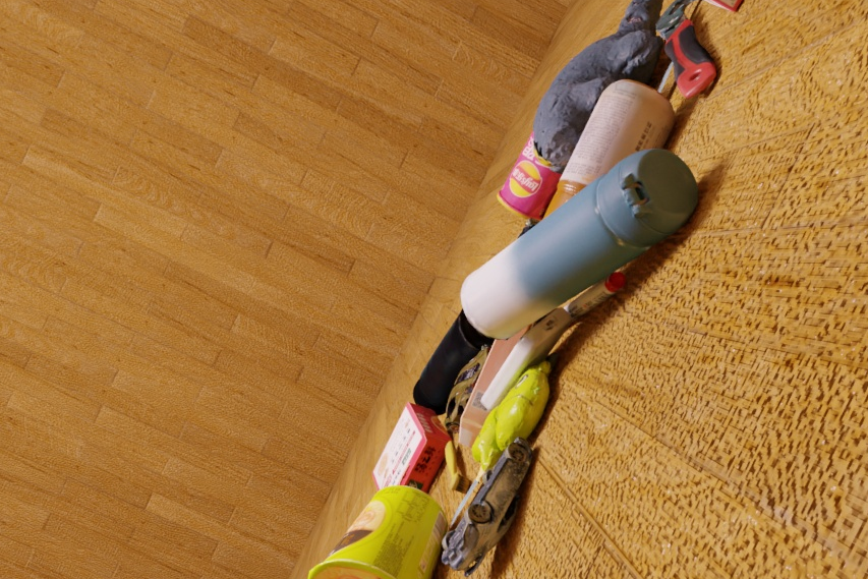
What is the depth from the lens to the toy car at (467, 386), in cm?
105.9
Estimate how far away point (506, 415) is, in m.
0.772
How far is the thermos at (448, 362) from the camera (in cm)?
116.9
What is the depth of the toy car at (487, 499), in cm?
71.5
